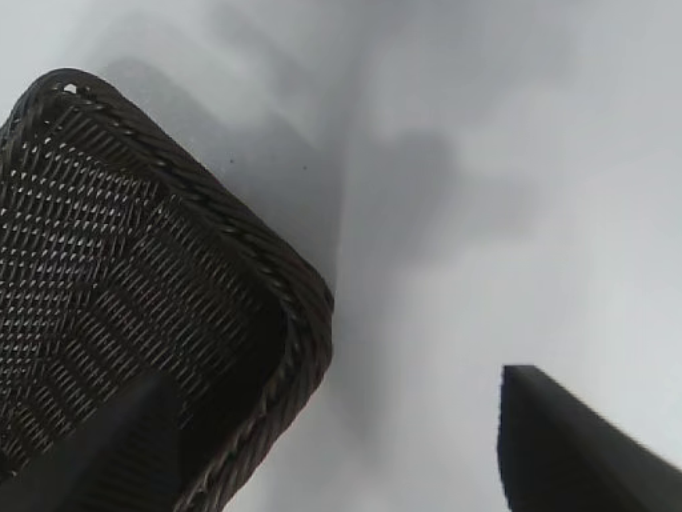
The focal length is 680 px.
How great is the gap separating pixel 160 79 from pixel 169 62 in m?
0.012

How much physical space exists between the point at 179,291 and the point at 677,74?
0.278m

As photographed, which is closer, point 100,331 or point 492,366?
point 492,366

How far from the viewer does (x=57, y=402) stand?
408 mm

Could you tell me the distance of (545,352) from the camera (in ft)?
1.061

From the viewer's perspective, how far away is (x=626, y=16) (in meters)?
0.324

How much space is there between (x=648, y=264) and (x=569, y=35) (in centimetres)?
11.6

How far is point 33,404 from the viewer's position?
0.401m

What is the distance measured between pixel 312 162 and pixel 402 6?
97mm

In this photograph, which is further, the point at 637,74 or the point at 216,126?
the point at 216,126

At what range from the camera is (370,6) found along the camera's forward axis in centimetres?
37.6

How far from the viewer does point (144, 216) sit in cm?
40.9

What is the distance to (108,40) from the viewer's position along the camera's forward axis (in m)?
0.450

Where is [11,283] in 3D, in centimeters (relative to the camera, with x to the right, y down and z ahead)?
(-18.2, 1.5, 37.5)

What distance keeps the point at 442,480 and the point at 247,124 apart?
22.3 centimetres

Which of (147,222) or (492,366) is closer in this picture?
(492,366)

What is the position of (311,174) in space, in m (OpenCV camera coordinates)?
(-0.017, -0.046, 0.381)

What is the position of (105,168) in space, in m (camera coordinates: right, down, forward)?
(-0.132, -0.049, 0.381)

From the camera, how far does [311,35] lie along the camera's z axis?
15.31 inches

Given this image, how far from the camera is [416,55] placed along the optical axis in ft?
1.188

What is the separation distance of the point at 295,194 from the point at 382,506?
171 millimetres
